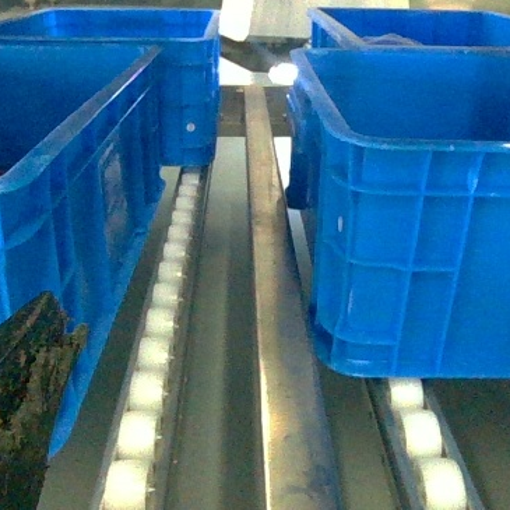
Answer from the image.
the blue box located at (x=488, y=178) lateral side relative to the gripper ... right
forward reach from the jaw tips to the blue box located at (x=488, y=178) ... 18.5 centimeters
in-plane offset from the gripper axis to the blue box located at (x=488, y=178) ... right by 11.5 centimeters, then down by 7.8 centimeters
